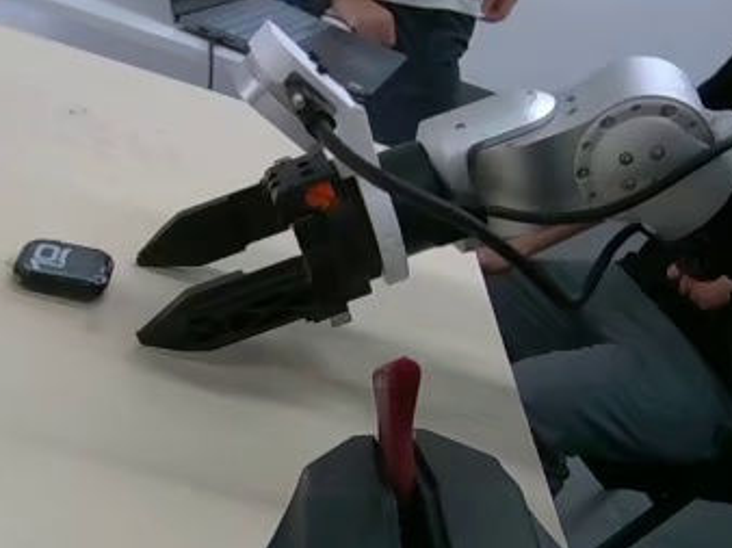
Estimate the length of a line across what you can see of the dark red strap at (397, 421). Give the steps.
Real size ≈ 1.3 cm
Edges: (397, 360), (397, 492)
Size in pixels = 492 - 360 = 132 px
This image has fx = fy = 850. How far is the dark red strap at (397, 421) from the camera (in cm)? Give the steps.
Distance = focal length × real size / size in pixels = 850 × 1.3 / 132 = 8.4 cm
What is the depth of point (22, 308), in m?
0.35
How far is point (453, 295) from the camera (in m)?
0.50
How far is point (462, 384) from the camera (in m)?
0.41
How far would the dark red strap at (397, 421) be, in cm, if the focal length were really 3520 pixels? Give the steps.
Distance = focal length × real size / size in pixels = 3520 × 1.3 / 132 = 34.7 cm
